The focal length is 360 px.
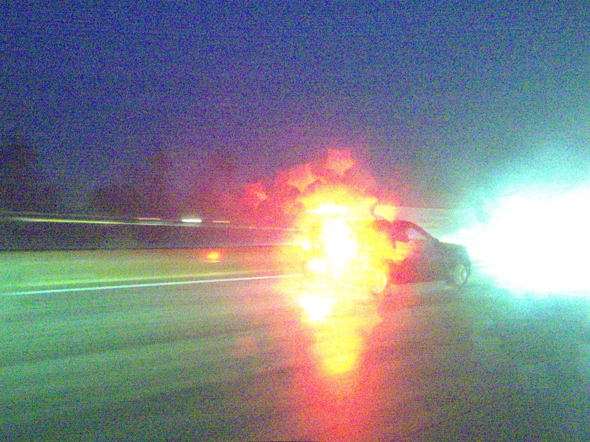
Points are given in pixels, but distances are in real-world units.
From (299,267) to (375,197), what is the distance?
81.9ft

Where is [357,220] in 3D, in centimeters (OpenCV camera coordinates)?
(511, -1, 2979)

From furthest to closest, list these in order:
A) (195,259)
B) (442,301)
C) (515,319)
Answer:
(195,259) > (442,301) > (515,319)

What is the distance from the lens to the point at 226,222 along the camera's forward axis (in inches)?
299

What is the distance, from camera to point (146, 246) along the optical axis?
33.3 ft

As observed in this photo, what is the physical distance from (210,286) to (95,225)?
38.3m

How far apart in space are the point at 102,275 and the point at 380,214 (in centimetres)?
2517

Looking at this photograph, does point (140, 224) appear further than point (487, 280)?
Yes

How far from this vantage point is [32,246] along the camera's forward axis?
29.1 feet

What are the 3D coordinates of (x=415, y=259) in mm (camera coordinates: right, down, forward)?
(2776, 852, 8451)

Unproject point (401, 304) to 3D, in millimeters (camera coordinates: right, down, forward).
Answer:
(1969, 1486, 6761)

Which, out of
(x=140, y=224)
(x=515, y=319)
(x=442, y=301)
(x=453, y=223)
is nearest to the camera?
(x=515, y=319)

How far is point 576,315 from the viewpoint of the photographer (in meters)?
6.18

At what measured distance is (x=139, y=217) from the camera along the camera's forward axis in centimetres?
4680

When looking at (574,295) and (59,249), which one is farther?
(59,249)

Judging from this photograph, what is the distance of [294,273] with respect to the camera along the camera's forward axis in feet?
22.5

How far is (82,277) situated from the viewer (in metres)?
9.10

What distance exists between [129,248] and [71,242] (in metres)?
2.09

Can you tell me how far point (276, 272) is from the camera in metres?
6.49

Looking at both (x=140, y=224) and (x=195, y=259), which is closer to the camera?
(x=195, y=259)

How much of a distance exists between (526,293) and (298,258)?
525 centimetres

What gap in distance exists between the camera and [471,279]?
10088 mm

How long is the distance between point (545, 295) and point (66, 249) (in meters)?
11.4
